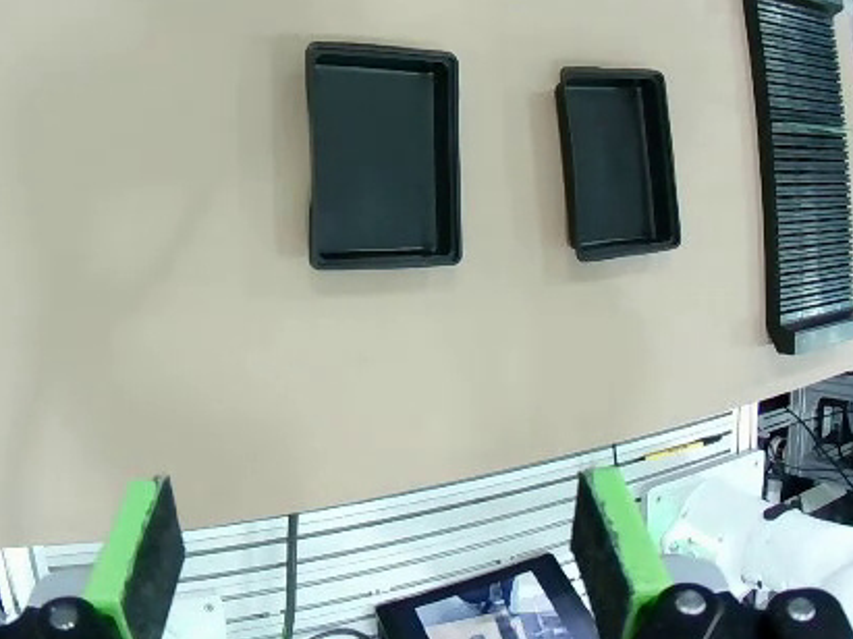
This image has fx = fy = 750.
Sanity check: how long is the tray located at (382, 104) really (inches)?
About 7.5 in.
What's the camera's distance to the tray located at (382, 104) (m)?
About 0.656 m.
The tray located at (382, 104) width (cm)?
About 13.0 cm.
